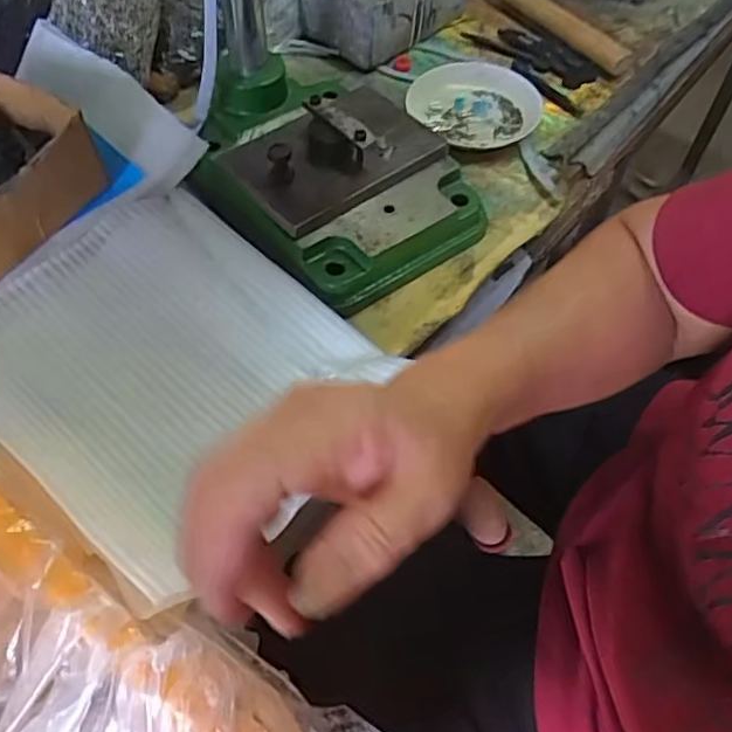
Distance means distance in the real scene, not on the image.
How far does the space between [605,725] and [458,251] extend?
32.4 centimetres

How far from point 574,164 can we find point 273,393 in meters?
0.322

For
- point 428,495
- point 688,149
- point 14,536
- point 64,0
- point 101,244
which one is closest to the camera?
point 428,495

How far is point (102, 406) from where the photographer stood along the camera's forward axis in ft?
1.468

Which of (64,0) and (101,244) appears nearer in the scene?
(101,244)

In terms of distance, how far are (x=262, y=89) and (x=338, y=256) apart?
16.9cm

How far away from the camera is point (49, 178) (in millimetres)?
478

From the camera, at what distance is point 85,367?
1.523 ft

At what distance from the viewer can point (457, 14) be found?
681 mm

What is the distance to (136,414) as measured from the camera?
1.467 feet

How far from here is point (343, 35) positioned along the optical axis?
639 mm

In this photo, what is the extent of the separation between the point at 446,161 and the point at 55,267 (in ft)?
0.978

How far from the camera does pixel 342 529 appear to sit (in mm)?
209

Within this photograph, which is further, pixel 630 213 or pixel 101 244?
pixel 101 244

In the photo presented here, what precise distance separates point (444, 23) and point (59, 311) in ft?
1.506

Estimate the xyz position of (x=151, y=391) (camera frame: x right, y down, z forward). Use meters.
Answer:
(-0.142, 0.017, 0.459)

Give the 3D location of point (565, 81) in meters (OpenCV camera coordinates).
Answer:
(0.182, -0.260, 0.636)

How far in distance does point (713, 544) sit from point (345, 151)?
1.169 feet

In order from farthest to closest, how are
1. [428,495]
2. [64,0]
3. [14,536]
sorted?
[64,0]
[14,536]
[428,495]

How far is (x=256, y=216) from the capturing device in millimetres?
501

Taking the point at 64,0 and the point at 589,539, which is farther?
the point at 64,0

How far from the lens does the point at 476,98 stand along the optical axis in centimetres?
61.7

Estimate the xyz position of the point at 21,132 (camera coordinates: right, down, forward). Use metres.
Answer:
(-0.274, -0.186, 0.550)
